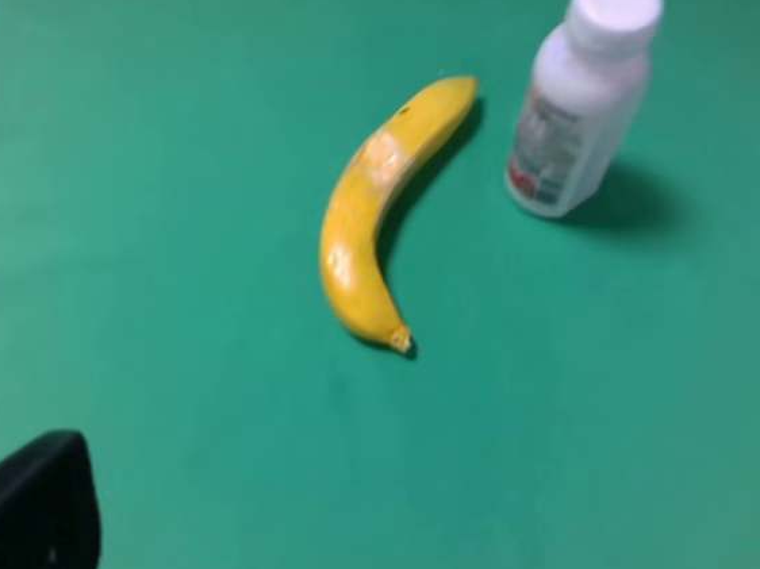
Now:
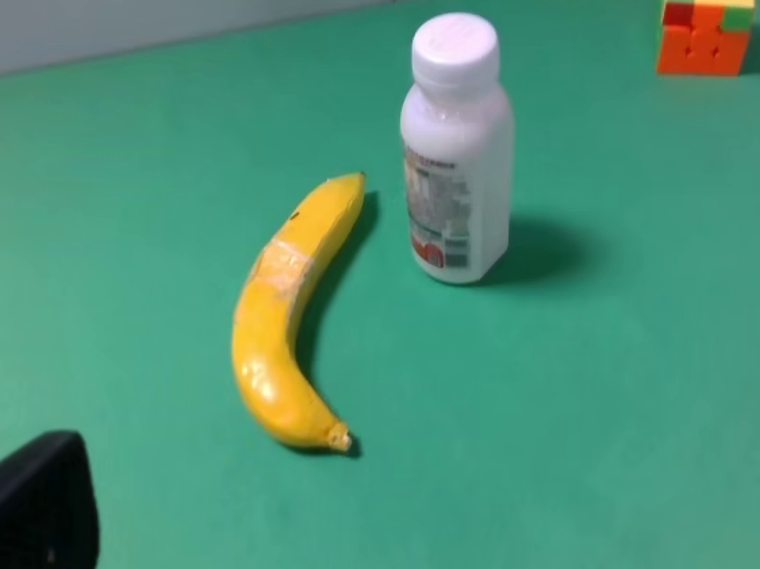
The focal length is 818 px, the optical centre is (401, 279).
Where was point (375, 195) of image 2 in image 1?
[483, 100]
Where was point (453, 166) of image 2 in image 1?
[575, 120]
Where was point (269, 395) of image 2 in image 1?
[348, 287]
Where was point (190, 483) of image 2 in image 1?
[260, 342]
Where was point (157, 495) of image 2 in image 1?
[230, 346]
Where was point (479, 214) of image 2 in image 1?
[583, 164]
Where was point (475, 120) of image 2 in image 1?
[611, 82]
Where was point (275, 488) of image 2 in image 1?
[334, 367]
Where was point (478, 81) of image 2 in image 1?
[628, 48]
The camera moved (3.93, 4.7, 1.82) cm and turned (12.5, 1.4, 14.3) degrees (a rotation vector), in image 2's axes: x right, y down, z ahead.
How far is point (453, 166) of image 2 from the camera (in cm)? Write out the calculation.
Match in image 1: (575, 120)
Lens distortion: small
With the camera's turn undone = (575, 120) rotated by (-12.5, -1.4, -14.3) degrees = (529, 265)
Disparity in y = 265 - 166 = 99 px
Pixels from centre = 265 - 279 = -14 px
Depth = (focal length * move down - pixels from centre * move ahead) / disparity = (818 * 4.7 - (-14) * 1.82) / 99 = (3844.6 - (-25.48)) / 99 = 3870.08 / 99 = 39.1 cm
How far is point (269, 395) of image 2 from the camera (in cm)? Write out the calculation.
Match in image 1: (348, 287)
Lens distortion: small
With the camera's turn undone = (348, 287) rotated by (-12.5, -1.4, -14.3) degrees = (353, 483)
Disparity in y = 483 - 395 = 88 px
Pixels from centre = 483 - 279 = 204 px
Depth = (focal length * move down - pixels from centre * move ahead) / disparity = (818 * 4.7 - 204 * 1.82) / 88 = (3844.6 - 371.28) / 88 = 3473.32 / 88 = 39.5 cm
